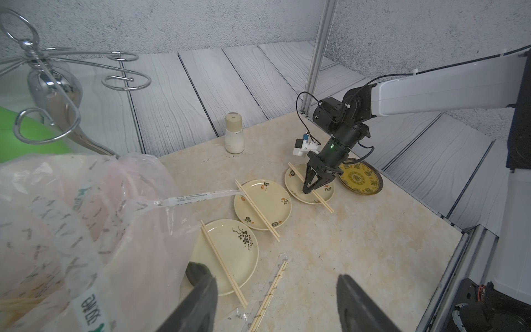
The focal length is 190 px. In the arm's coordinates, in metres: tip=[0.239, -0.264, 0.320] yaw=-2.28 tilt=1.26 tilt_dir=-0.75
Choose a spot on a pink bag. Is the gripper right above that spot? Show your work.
Pink bag: at (86, 215)
Going straight down, the gripper lands: below the image
Error right in the image ≈ -0.167 m
Error up in the image ≈ 0.067 m
Image right, in the arm's axes = (cos(yaw), sin(yaw)) = (cos(-2.28), sin(-2.28)) = (-0.651, -0.759)
Image up, in the arm's axes = (-sin(yaw), cos(yaw)) = (0.759, -0.651)
Move = error right · image right + error up · image up = -0.167 · (-0.651, -0.759) + 0.067 · (0.759, -0.651) = (0.160, 0.083) m
Goal = tip + move = (0.239, -0.264) + (0.160, 0.083) = (0.399, -0.181) m
Distance to move = √(0.160² + 0.083²) = 0.180 m
Lined up (within 0.02 m)? 0.180 ≥ 0.02, so no
